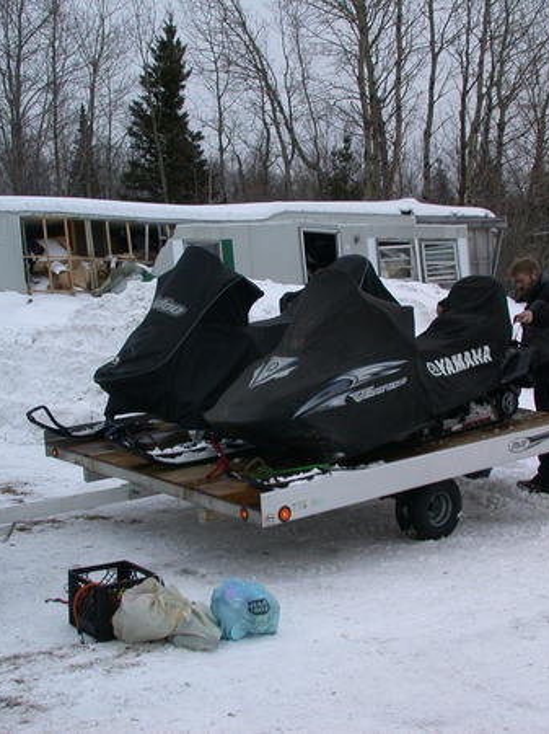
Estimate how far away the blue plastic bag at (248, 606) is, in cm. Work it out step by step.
Edges: (209, 608), (280, 608)
True size ≈ 35.3 cm
Size in the image = 280 - 209 = 71 px
Focal length ≈ 940 px
Depth = focal length × true size / size in the image = 940 × 35.3 / 71 = 467.4 cm
